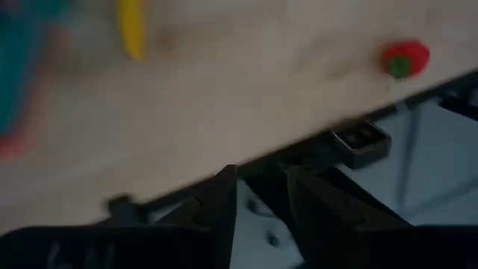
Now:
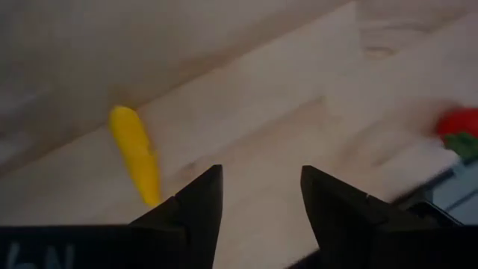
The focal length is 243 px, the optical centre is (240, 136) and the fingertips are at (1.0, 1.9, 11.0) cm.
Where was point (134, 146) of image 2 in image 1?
out of view
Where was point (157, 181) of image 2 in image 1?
[142, 38]
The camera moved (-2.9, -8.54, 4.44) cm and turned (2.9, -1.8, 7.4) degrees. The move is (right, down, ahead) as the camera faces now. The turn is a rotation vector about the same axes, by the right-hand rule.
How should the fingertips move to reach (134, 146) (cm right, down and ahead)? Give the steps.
Same point in image 1: out of view, so can't triangulate
Depth ≈ 13.0 cm
Right of the camera = (x − centre x) × depth / focal length = (134 − 240) × 13.0 / 243 = -5.7 cm
Down from the camera = (y − centre y) × depth / focal length = (146 − 136) × 13.0 / 243 = 0.5 cm
Offset = (right, down, depth) − fingertips = (-5.7, 0.5, 13.0) − (1.0, 1.9, 11.0) = (-6.7, -1.4, 2.0) cm
Between the fingers? no
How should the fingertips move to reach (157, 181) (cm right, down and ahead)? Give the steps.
Same point in image 1: (142, 38)
Lens distortion: small
Without the rotation = (142, 38) rotated by (-2.9, 1.8, -7.4) degrees = (142, 66)
Shift in y = 66 − 181 = -115 px
Pixels from centre = 66 − 136 = -70 px
Depth = (focal length × move down − pixels from centre × move ahead) / shift = (243 × (-8.54) − (-70) × 4.44) / (-115) = (-2075.22 − (-310.8)) / (-115) = -1764.42 / (-115) = 15.3 cm
Right of the camera = (x − centre x) × depth / focal length = (157 − 240) × 15.3 / 243 = -5.2 cm
Down from the camera = (y − centre y) × depth / focal length = (181 − 136) × 15.3 / 243 = 2.8 cm
Offset = (right, down, depth) − fingertips = (-5.2, 2.8, 15.3) − (1.0, 1.9, 11.0) = (-6.2, 0.9, 4.3) cm
Between the fingers? no
